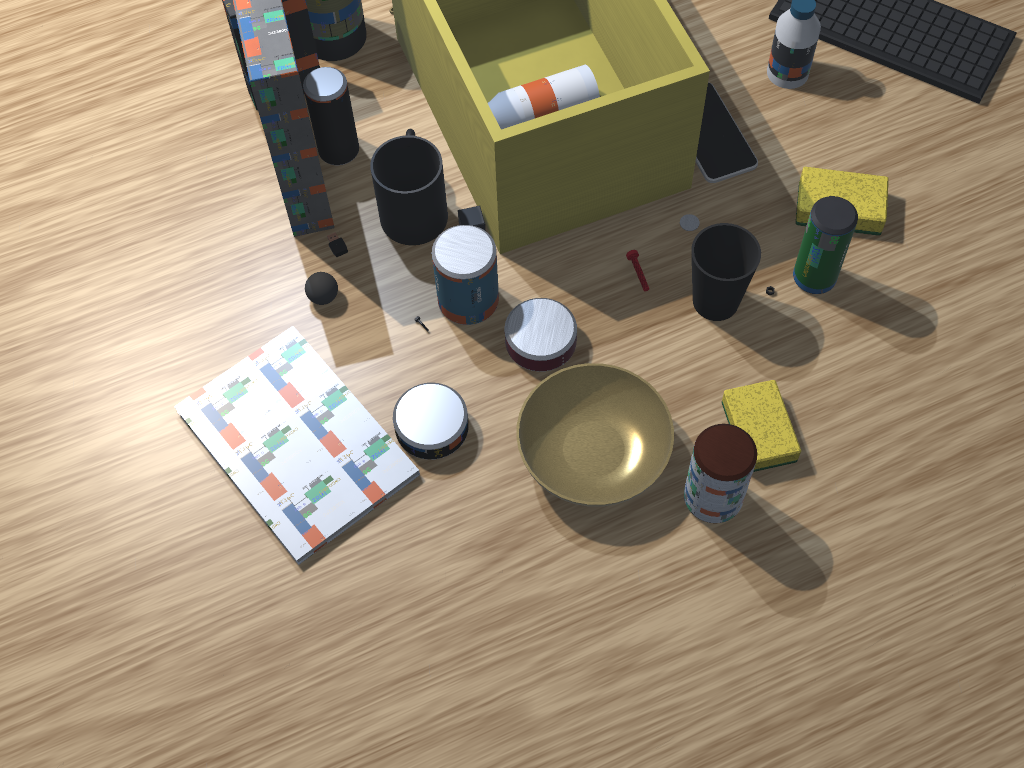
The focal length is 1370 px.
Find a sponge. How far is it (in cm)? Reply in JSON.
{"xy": [850, 188], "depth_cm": 168.3}
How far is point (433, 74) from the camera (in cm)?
169.5
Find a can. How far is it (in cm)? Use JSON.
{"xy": [430, 421], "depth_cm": 154.1}
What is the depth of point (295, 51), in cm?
174.1
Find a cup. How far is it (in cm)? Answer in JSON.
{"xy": [724, 261], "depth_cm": 162.3}
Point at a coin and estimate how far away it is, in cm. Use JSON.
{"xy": [689, 222], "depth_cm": 170.1}
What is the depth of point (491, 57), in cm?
183.3
